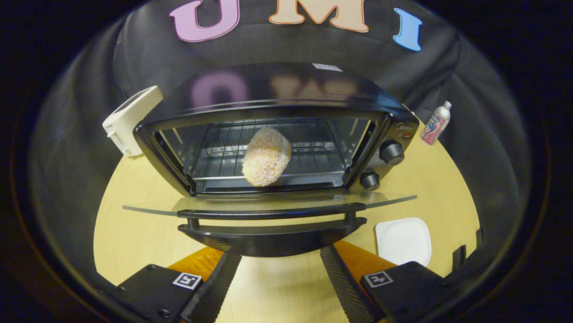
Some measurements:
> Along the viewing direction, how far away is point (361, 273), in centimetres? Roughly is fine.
7 centimetres.
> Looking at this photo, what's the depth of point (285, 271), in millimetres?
200 millimetres.
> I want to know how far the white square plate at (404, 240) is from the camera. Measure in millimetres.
217 millimetres.
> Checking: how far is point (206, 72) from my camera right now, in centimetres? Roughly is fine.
24 centimetres.
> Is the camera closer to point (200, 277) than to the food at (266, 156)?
Yep.
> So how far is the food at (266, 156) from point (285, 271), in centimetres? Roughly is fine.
19 centimetres.
